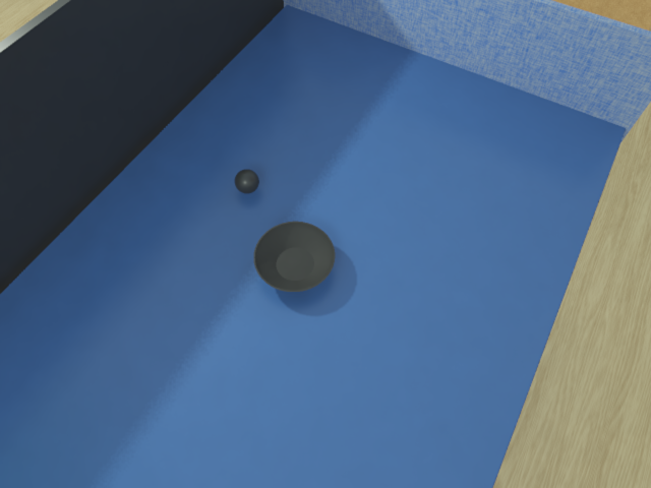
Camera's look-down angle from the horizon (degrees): 59
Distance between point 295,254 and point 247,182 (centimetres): 20.2
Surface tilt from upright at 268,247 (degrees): 49
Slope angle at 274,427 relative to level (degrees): 0
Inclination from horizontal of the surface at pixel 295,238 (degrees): 38
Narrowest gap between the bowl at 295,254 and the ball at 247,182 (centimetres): 12.3
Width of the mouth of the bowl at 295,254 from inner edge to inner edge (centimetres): 16.4
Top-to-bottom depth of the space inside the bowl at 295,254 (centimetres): 3.7
